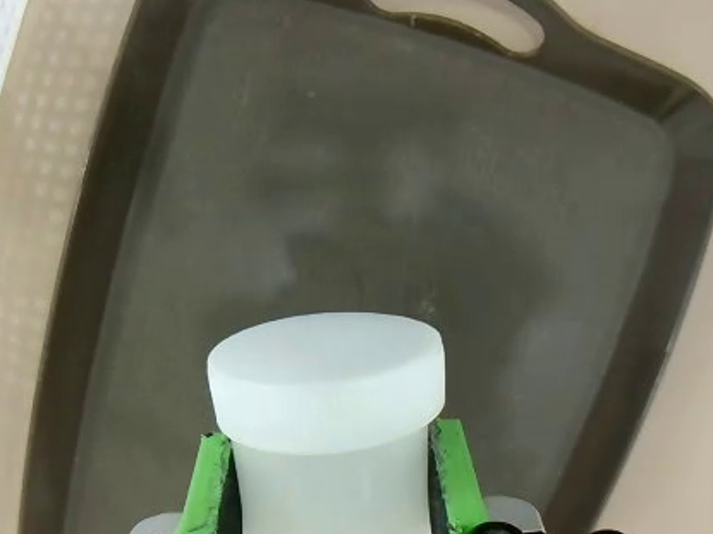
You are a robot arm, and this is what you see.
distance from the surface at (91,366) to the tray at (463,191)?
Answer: 20.6 centimetres
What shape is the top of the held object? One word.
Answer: Round
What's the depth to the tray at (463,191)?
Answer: 28.6 centimetres
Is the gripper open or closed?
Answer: Closed around a white object
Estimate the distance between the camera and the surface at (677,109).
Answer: 26.4 centimetres
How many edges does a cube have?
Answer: Twelve edges
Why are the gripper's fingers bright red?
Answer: They're bright green, not red
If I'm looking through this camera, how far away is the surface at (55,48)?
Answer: 29.4 centimetres
